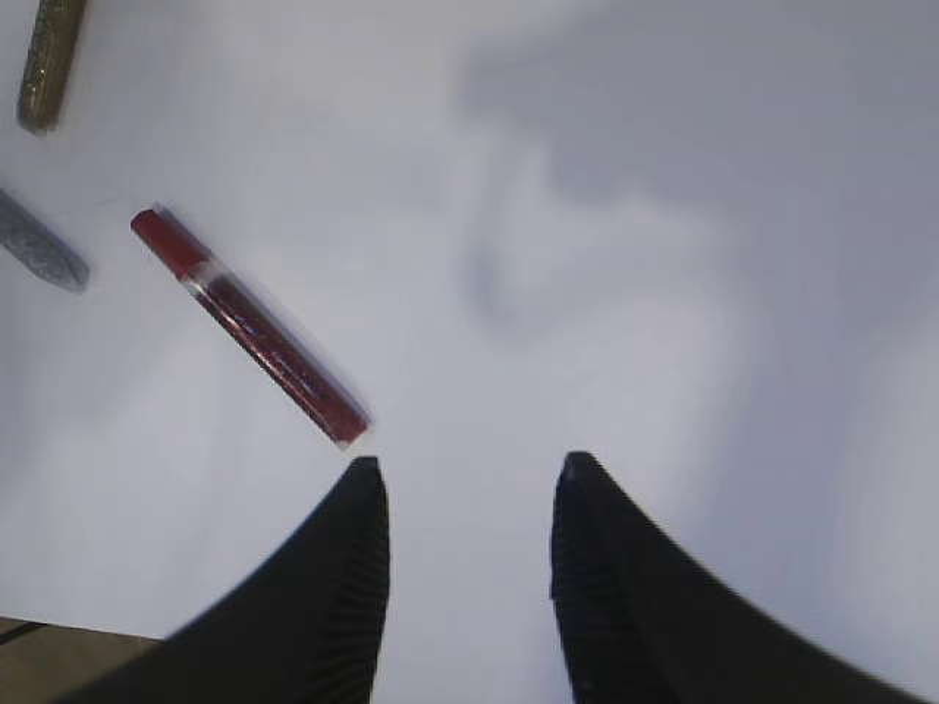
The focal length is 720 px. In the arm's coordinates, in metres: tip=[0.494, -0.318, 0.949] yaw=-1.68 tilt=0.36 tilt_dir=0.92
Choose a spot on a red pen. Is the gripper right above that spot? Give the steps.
Red pen: pixel (200, 272)
Spot straight below the gripper: (587, 296)
Gap right in the image: about -0.160 m
Gap up in the image: about 0.002 m
Image right, in the arm's axes = (cos(yaw), sin(yaw)) = (cos(-1.68), sin(-1.68)) = (-0.109, -0.994)
Image up, in the arm's axes = (-sin(yaw), cos(yaw)) = (0.994, -0.109)
Move = gap right * image right + gap up * image up = -0.160 * (-0.109, -0.994) + 0.002 * (0.994, -0.109) = (0.019, 0.159) m
Target = tip + move = (0.494, -0.318) + (0.019, 0.159) = (0.513, -0.159) m
Distance to move = sqrt(0.019^2 + 0.159^2) = 0.160 m
Lined up (within 0.02 m)? 0.160 >= 0.02, so no
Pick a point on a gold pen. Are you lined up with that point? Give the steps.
Gold pen: pixel (50, 69)
Spot straight below the gripper: (587, 296)
Gap right in the image: about -0.228 m
Gap up in the image: about 0.084 m
Image right, in the arm's axes = (cos(yaw), sin(yaw)) = (cos(-1.68), sin(-1.68)) = (-0.109, -0.994)
Image up, in the arm's axes = (-sin(yaw), cos(yaw)) = (0.994, -0.109)
Move = gap right * image right + gap up * image up = -0.228 * (-0.109, -0.994) + 0.084 * (0.994, -0.109) = (0.108, 0.217) m
Target = tip + move = (0.494, -0.318) + (0.108, 0.217) = (0.602, -0.101) m
Distance to move = sqrt(0.108^2 + 0.217^2) = 0.242 m
Lined up (within 0.02 m)? 0.242 >= 0.02, so no
